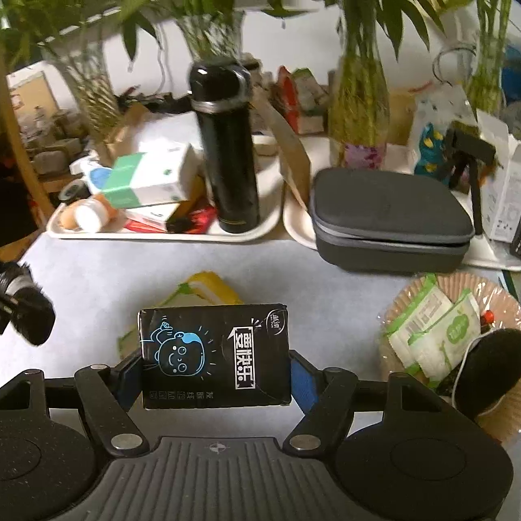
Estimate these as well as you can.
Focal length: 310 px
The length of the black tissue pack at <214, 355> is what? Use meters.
Roughly 0.062 meters at its longest.
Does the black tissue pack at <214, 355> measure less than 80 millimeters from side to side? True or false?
True
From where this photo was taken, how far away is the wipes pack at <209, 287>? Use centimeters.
Estimated at 33.9 centimeters.
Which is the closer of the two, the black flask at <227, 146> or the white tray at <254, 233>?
The nearer one is the black flask.
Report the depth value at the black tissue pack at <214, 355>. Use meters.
I'd estimate 0.123 meters.
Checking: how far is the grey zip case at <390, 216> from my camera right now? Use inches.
11.7 inches or so.
